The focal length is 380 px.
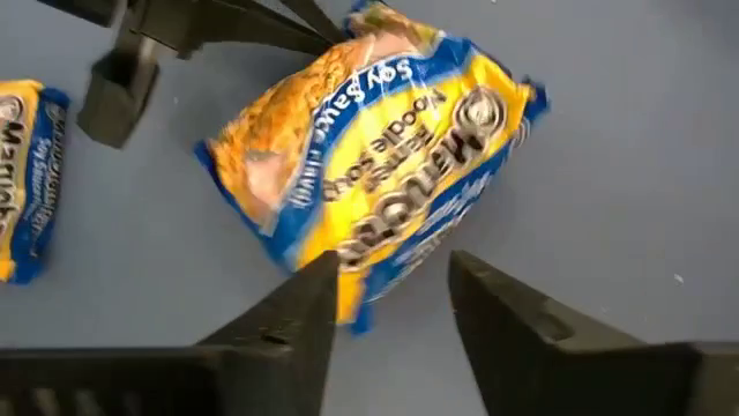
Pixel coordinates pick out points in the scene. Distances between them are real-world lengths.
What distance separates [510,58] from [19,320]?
1.070 ft

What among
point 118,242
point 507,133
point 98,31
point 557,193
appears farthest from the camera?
point 98,31

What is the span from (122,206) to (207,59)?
0.10 m

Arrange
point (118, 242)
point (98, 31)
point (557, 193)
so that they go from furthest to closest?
1. point (98, 31)
2. point (118, 242)
3. point (557, 193)

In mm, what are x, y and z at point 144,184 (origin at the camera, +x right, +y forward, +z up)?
(-132, 224, 14)

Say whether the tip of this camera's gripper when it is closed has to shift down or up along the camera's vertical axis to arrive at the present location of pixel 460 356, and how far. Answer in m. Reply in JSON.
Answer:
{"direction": "down", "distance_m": 0.049}

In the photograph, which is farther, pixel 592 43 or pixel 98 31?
pixel 98 31

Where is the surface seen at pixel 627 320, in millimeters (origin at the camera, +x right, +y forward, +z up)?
(110, 157, -48)

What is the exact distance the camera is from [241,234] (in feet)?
0.67

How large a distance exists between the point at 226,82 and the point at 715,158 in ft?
0.79

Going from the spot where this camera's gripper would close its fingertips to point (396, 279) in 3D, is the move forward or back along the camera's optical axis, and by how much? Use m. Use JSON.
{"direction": "forward", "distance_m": 0.047}

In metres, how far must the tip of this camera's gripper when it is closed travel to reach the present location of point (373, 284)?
0.04

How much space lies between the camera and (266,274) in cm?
19.9

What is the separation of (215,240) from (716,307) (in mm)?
233

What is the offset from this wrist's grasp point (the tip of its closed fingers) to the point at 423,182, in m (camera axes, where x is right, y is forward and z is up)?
(0.011, 0.035, 0.028)

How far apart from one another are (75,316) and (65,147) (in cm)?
10.8

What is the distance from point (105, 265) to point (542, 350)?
247 millimetres

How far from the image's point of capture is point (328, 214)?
0.15 meters

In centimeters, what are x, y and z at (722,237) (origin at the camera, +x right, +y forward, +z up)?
(14.5, 15.3, -1.2)

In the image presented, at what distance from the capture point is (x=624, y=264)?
0.16 metres

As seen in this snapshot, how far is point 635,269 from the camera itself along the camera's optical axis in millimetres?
159

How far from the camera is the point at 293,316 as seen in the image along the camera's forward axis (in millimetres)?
68

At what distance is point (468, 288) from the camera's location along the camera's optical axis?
0.09 meters

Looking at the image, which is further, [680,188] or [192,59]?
[192,59]

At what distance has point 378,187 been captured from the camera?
14.5cm

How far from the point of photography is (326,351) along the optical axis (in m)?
0.09

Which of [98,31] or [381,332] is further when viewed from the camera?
[98,31]
